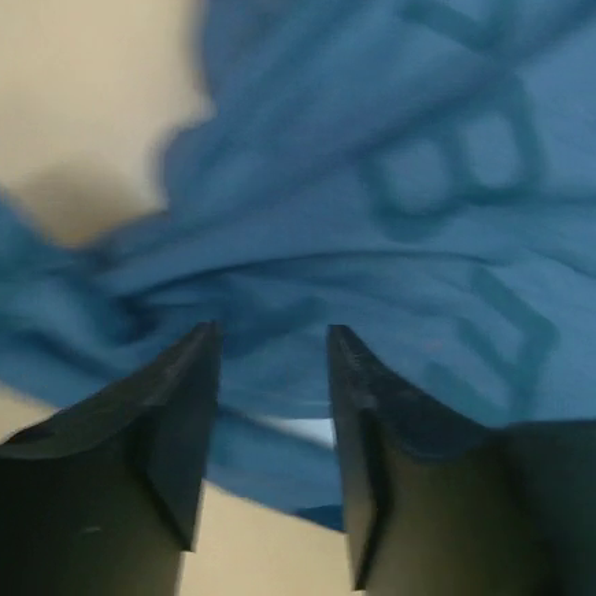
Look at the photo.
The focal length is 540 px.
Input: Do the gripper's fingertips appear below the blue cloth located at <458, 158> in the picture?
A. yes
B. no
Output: A.
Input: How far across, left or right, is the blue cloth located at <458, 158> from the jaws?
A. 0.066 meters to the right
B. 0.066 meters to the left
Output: A.
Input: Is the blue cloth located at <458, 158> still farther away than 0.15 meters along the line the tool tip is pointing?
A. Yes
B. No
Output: B.
